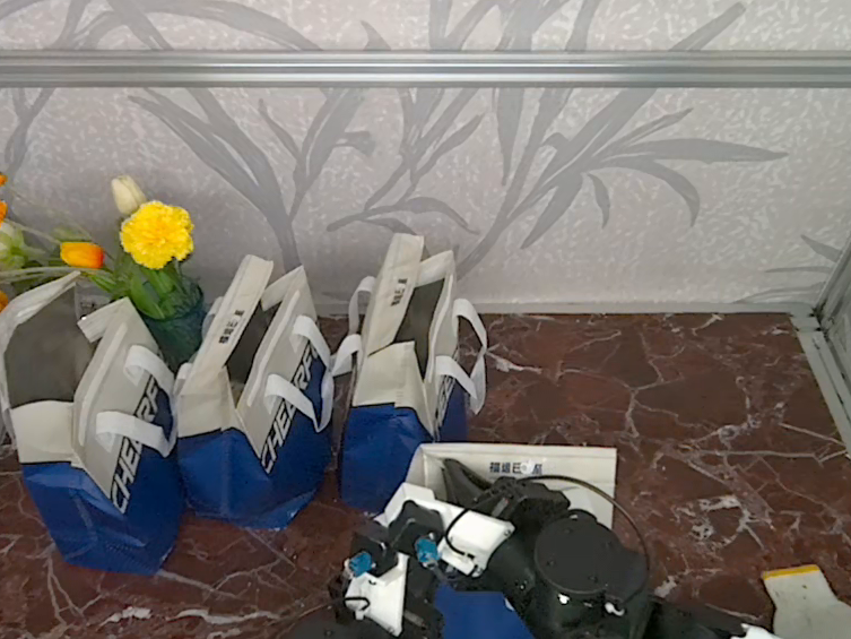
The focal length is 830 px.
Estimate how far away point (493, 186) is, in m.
1.12
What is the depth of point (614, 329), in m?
1.20
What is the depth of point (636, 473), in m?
1.06
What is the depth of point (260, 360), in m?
0.84
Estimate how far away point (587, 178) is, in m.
1.11
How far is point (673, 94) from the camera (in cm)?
101.8
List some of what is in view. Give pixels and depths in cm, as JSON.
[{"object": "blue glass vase", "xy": [174, 305], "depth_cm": 99.6}]
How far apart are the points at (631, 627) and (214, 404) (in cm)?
47.3
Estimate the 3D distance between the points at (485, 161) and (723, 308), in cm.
45.2
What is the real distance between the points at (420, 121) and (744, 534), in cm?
64.1
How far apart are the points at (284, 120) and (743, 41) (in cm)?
55.3
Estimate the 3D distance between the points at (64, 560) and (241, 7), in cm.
66.0
